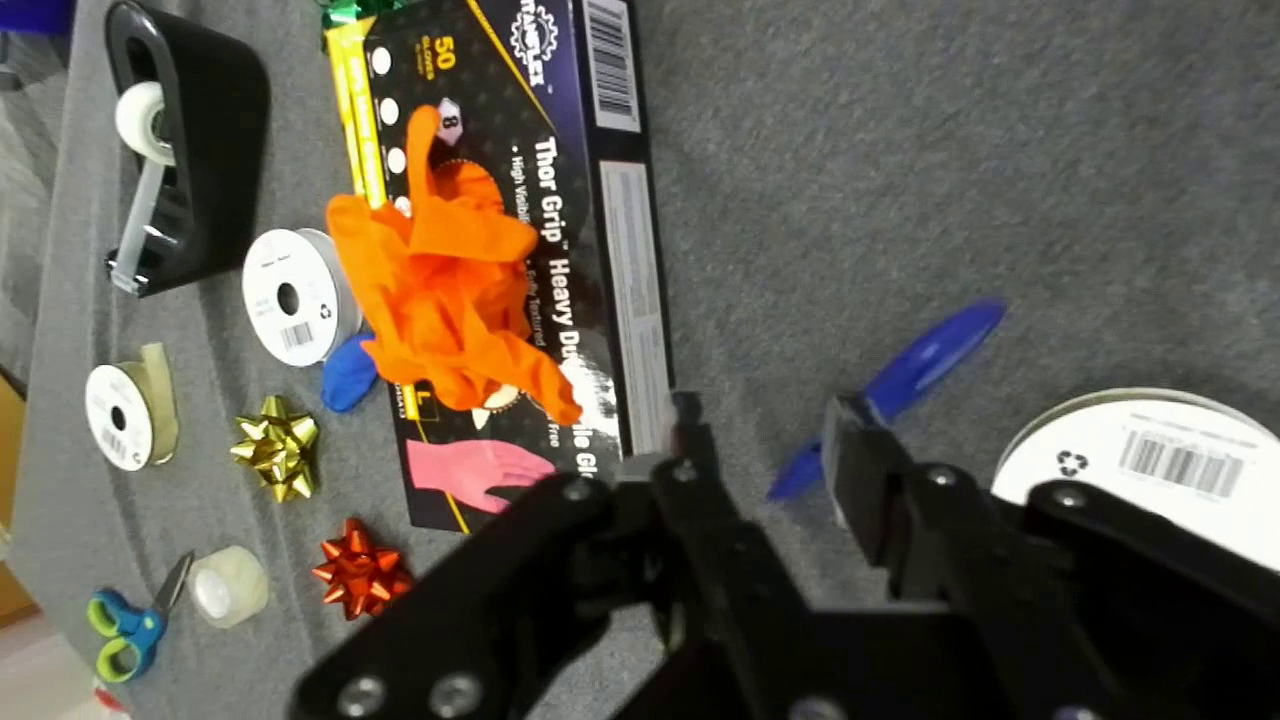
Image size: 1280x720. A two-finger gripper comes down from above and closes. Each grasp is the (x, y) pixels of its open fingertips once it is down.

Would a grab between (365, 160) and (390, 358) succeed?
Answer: No

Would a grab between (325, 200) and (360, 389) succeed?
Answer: No

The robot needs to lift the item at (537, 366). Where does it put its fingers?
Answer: [[466, 184], [507, 405]]

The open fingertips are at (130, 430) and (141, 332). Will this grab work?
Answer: No

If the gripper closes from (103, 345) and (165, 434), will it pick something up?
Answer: No

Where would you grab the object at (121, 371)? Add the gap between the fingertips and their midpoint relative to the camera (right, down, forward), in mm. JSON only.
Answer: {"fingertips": [[121, 356], [157, 469]], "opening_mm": 90, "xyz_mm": [-381, 38, 559]}

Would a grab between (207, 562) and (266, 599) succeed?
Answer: Yes

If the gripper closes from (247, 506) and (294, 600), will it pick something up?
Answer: No

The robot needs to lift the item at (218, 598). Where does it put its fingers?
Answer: [[216, 537], [258, 628]]

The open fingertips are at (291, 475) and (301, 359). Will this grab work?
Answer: No

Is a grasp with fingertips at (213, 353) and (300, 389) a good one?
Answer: No

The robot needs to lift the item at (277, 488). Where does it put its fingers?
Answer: [[257, 395], [316, 511]]

